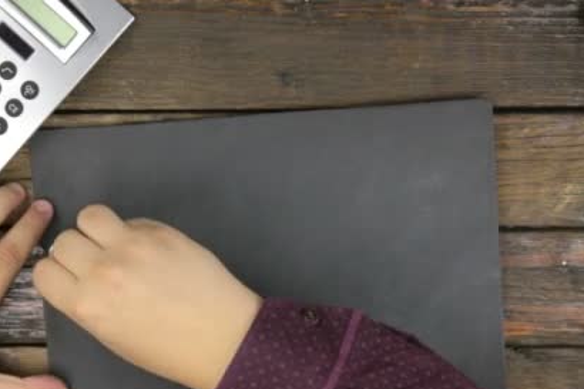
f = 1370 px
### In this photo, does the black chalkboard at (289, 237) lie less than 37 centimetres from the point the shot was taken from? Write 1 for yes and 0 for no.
0

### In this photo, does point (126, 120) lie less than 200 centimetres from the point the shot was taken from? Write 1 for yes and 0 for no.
1

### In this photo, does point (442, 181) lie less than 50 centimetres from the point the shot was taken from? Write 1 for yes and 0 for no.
0

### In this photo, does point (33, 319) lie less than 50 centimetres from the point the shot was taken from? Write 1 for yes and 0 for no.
0

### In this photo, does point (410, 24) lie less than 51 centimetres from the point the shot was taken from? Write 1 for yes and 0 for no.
0

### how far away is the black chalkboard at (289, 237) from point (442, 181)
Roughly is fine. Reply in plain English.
The segment joining point (442, 181) and the black chalkboard at (289, 237) has a length of 10 centimetres.

